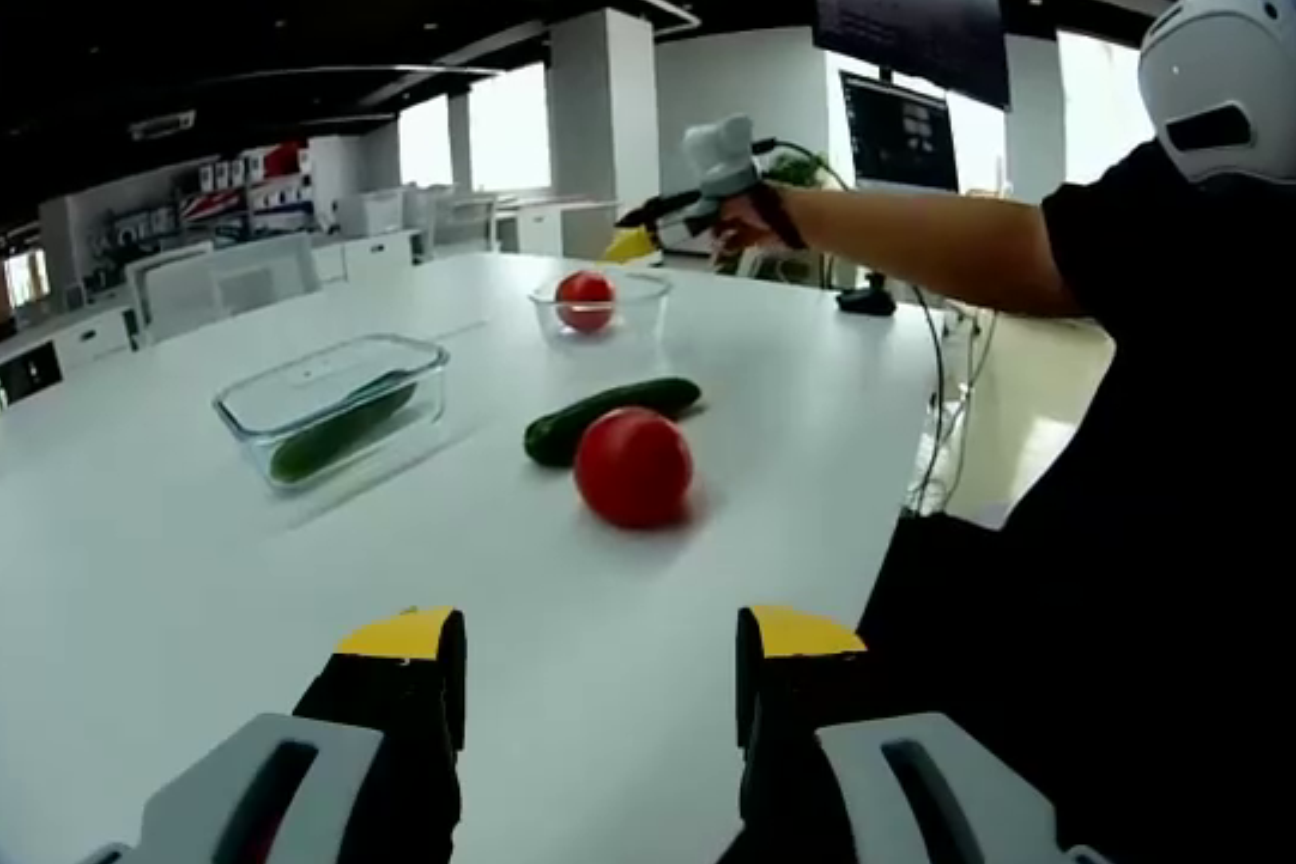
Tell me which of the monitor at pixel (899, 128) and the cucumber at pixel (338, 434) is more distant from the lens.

monitor

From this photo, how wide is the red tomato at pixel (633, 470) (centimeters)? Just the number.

6.8

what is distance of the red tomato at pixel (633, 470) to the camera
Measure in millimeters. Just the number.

276

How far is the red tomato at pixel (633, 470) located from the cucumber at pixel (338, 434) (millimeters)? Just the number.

212

